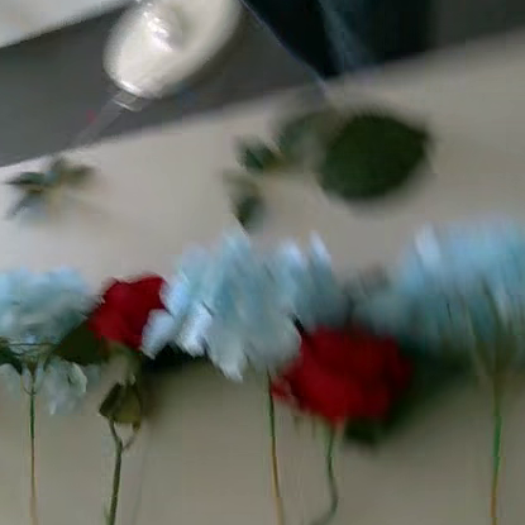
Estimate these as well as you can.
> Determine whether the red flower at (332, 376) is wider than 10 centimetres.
no
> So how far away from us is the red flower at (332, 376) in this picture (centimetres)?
I'd estimate 30.9 centimetres.
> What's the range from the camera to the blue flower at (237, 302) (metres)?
Depth: 0.324 metres.
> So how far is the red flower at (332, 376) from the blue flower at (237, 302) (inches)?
They're about 3.0 inches apart.
